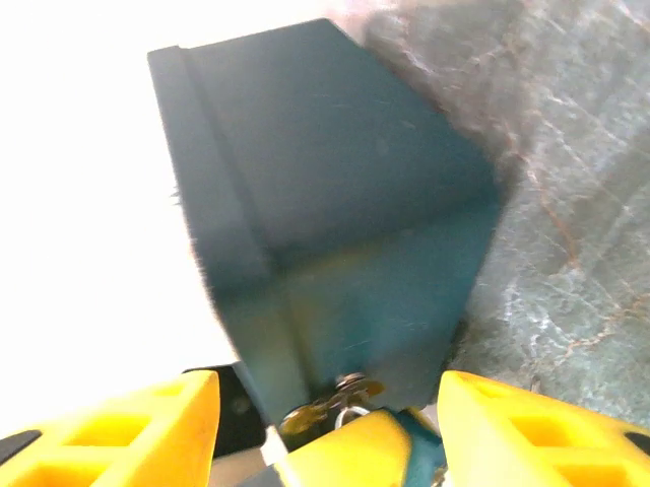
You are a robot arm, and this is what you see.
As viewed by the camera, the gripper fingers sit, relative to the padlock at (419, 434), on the left.
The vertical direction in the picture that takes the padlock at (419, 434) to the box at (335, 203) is up.
